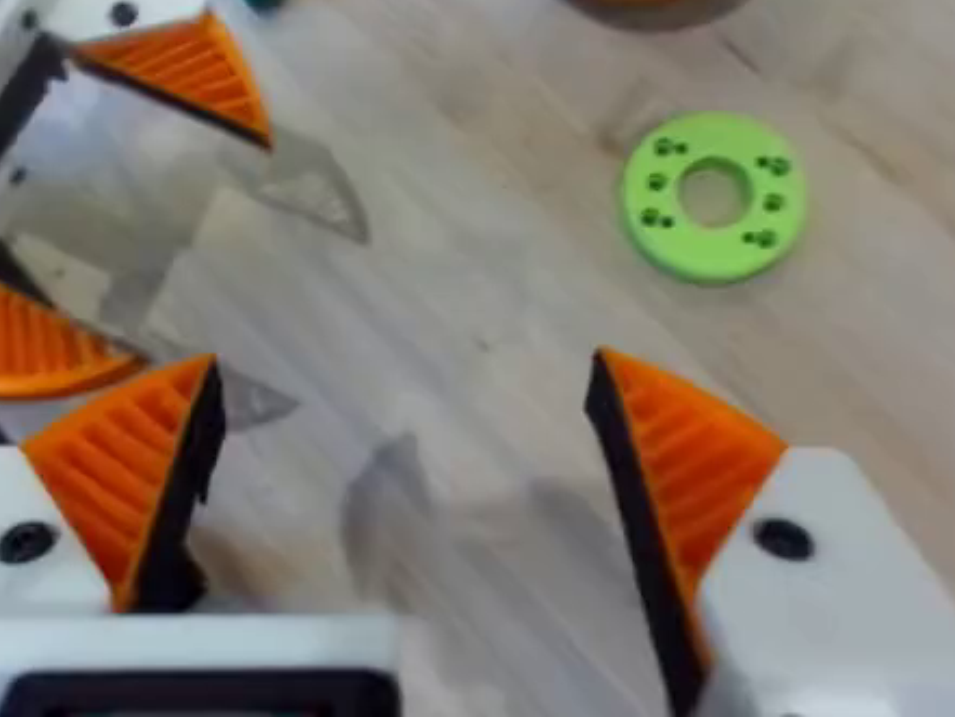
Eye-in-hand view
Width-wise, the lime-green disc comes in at 88 millimeters.
